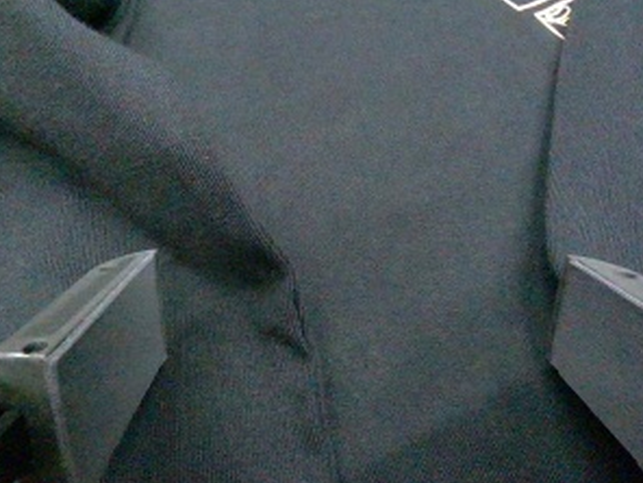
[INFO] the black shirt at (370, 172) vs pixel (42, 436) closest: pixel (42, 436)
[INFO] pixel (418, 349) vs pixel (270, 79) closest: pixel (418, 349)
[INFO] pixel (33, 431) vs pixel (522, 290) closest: pixel (33, 431)
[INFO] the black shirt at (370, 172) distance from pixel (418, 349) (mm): 52
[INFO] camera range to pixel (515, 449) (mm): 94
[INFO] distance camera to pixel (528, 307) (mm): 110
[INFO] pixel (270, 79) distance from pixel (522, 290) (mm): 100
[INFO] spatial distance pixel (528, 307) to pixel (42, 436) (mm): 98
